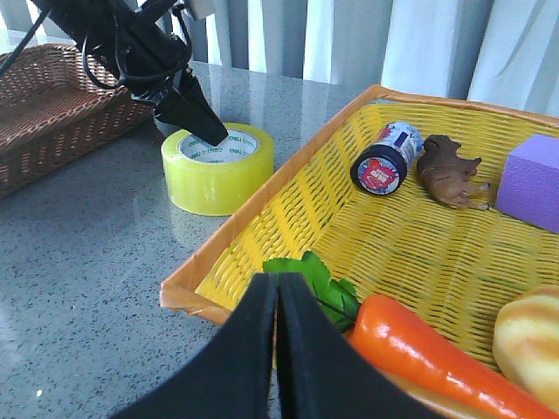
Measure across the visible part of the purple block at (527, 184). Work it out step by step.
True span ≈ 7.2 cm
Edges: (527, 140), (527, 222)
Span in pixels = 222 − 140 = 82 px
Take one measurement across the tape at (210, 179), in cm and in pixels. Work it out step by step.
True span ≈ 10.3 cm
Edges: (166, 178), (272, 162)
Span in pixels = √((272 − 166)² + (178 − 162)²) = 107 px
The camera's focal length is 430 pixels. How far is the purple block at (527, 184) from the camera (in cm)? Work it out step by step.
Distance = focal length × true span ÷ span in pixels = 430 × 7.2 ÷ 82 = 37.8 cm
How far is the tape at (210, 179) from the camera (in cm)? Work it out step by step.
Distance = focal length × true span ÷ span in pixels = 430 × 10.3 ÷ 107 = 41.4 cm
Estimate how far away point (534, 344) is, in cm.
24.2
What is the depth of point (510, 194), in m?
0.385
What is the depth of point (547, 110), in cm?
61.2
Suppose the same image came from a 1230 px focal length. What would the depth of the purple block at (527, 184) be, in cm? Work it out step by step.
Distance = focal length × true span ÷ span in pixels = 1230 × 7.2 ÷ 82 = 108.0 cm
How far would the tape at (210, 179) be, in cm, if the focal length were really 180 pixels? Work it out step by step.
Distance = focal length × true span ÷ span in pixels = 180 × 10.3 ÷ 107 = 17.3 cm
